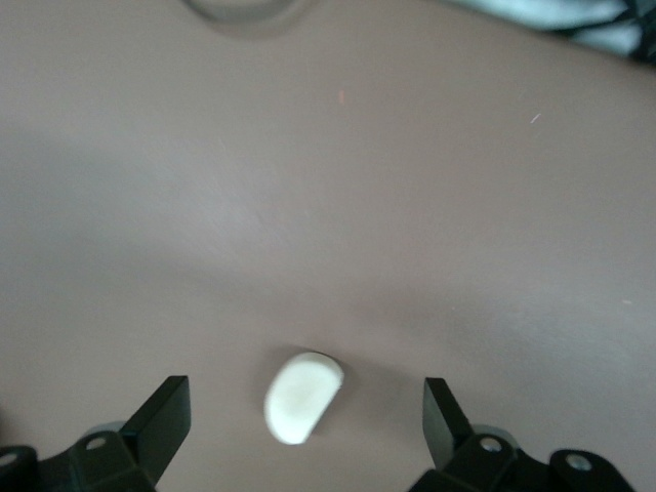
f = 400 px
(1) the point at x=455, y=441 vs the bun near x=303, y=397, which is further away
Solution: I'd go with the bun near x=303, y=397.
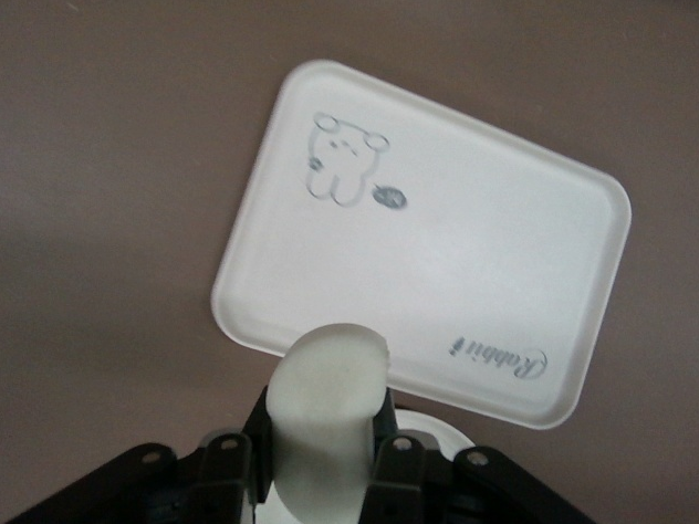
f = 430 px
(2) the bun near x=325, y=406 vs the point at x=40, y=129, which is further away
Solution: I'd go with the point at x=40, y=129.
